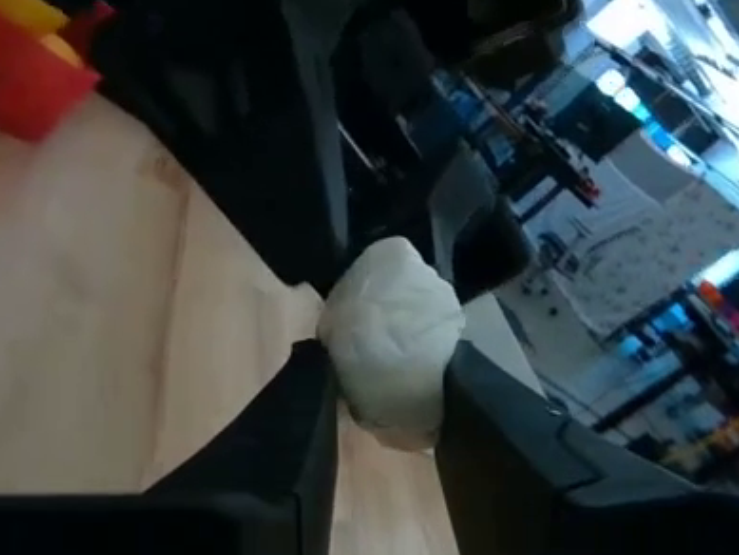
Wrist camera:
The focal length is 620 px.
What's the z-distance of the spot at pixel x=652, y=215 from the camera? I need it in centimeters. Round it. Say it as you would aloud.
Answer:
Four hundred twenty-six centimetres
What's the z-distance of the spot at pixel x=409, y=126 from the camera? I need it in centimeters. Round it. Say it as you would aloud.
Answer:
Nineteen centimetres
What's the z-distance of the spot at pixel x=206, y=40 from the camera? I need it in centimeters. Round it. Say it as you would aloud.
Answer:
Thirteen centimetres
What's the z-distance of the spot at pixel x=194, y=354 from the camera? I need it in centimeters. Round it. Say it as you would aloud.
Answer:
Thirty-seven centimetres
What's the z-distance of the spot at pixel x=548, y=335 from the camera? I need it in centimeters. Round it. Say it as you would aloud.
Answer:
Four hundred twenty-eight centimetres
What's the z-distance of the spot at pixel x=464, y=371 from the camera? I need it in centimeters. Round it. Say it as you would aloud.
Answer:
Nine centimetres
